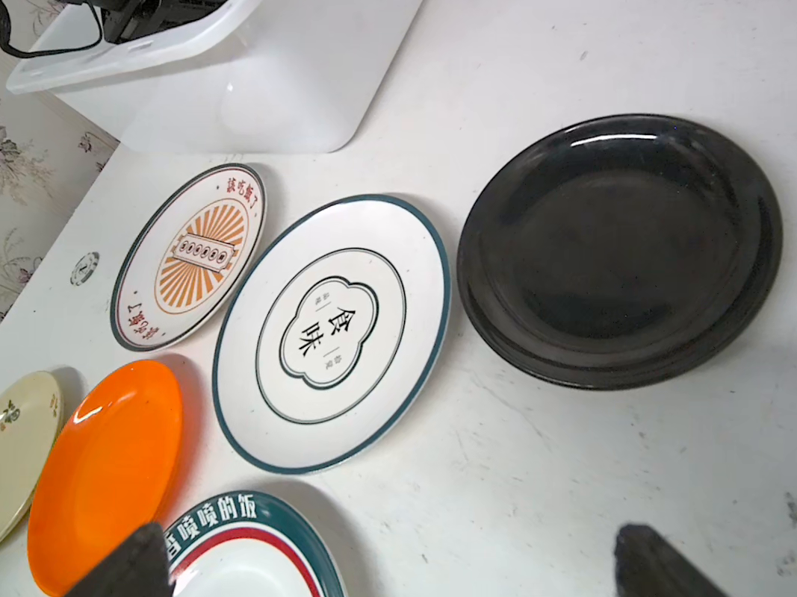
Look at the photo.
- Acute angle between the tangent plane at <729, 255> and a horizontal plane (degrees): 36 deg
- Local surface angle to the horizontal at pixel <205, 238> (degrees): 2 deg
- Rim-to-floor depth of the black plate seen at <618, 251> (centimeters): 1.7cm
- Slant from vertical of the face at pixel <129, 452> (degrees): 86 deg
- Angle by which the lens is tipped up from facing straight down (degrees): 40 deg
